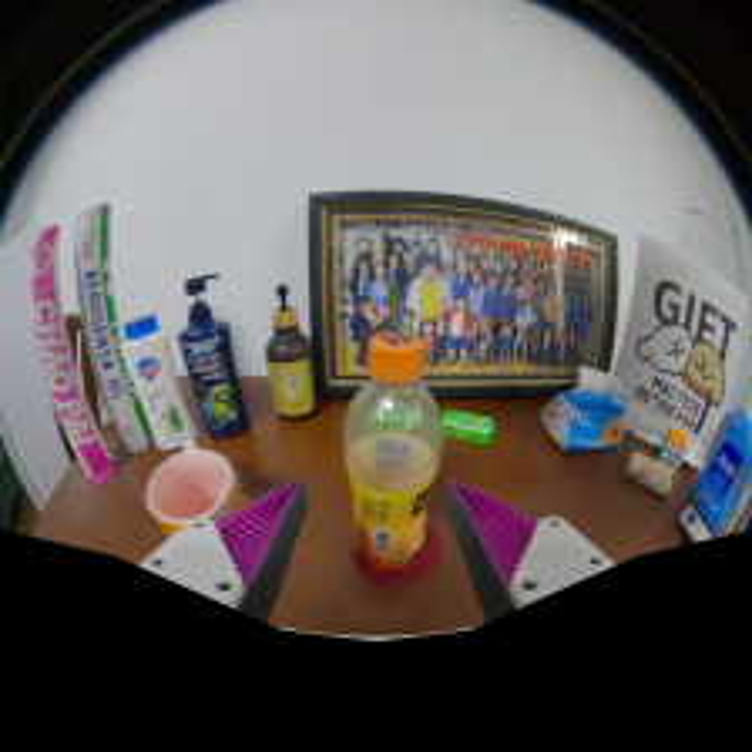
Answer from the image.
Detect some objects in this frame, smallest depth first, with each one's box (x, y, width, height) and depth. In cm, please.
1. orange juice bottle: [346, 332, 97, 239], 15.9 cm
2. pink cup: [144, 443, 101, 91], 24.4 cm
3. white bottle: [121, 316, 77, 134], 30.8 cm
4. dark blue pump bottle: [178, 275, 70, 161], 34.1 cm
5. blue tissue pack: [540, 366, 88, 84], 35.2 cm
6. blue package: [564, 393, 60, 57], 35.3 cm
7. green plastic pack: [443, 410, 51, 33], 40.5 cm
8. brown pump bottle: [265, 285, 51, 131], 40.5 cm
9. framed group photo: [309, 191, 309, 205], 46.6 cm

